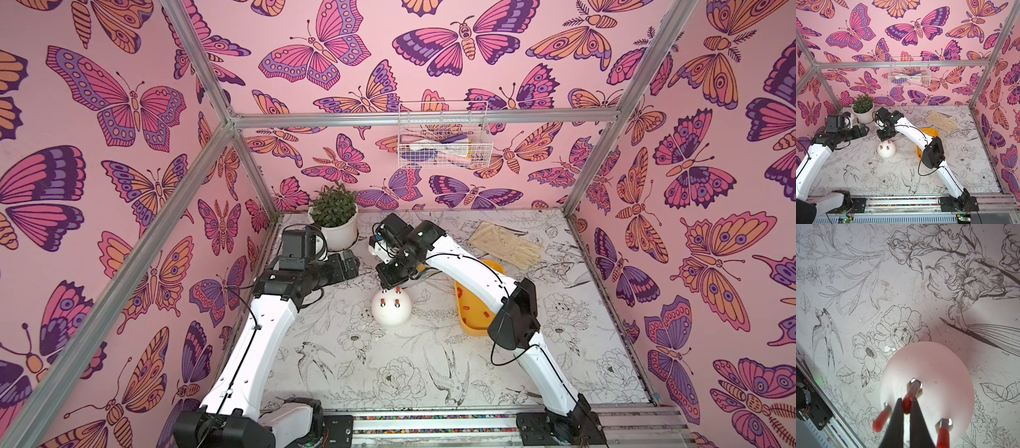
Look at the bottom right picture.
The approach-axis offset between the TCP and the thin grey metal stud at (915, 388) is 18 millimetres.
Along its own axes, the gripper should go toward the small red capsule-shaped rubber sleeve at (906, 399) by 0 millimetres left and 5 millimetres up.
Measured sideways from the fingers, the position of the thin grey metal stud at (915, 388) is 7 millimetres right.
